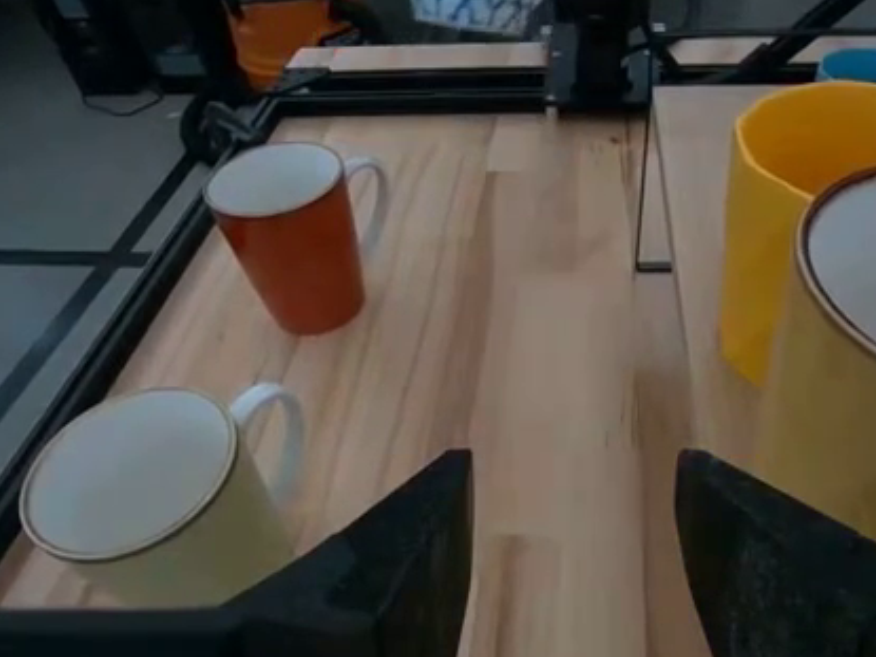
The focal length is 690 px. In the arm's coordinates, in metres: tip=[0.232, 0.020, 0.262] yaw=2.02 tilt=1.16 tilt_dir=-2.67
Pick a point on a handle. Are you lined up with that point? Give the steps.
Handle: pixel (262, 391)
Going straight down, the gripper lands: below the image
Offset right in the image: about -0.158 m
Offset up in the image: about 0.187 m
Image right, in the arm's axes = (cos(yaw), sin(yaw)) = (cos(2.02), sin(2.02)) = (-0.434, 0.901)
Image up, in the arm's axes = (-sin(yaw), cos(yaw)) = (-0.901, -0.434)
Move = offset right * image right + offset up * image up = -0.158 * (-0.434, 0.901) + 0.187 * (-0.901, -0.434) = (-0.100, -0.224) m
New position = tip + move = (0.232, 0.020) + (-0.100, -0.224) = (0.132, -0.204) m
Length of the move = sqrt((-0.100)^2 + (-0.224)^2) = 0.245 m
Lined up (within 0.02 m)? 0.245 >= 0.02, so no
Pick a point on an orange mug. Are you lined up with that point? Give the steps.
Orange mug: pixel (277, 195)
Going straight down, the gripper lands: below the image
Offset right in the image: about -0.183 m
Offset up in the image: about 0.347 m
Image right, in the arm's axes = (cos(yaw), sin(yaw)) = (cos(2.02), sin(2.02)) = (-0.434, 0.901)
Image up, in the arm's axes = (-sin(yaw), cos(yaw)) = (-0.901, -0.434)
Move = offset right * image right + offset up * image up = -0.183 * (-0.434, 0.901) + 0.347 * (-0.901, -0.434) = (-0.233, -0.315) m
New position = tip + move = (0.232, 0.020) + (-0.233, -0.315) = (-0.001, -0.295) m
Length of the move = sqrt((-0.233)^2 + (-0.315)^2) = 0.392 m
Lined up (within 0.02 m)? 0.392 >= 0.02, so no
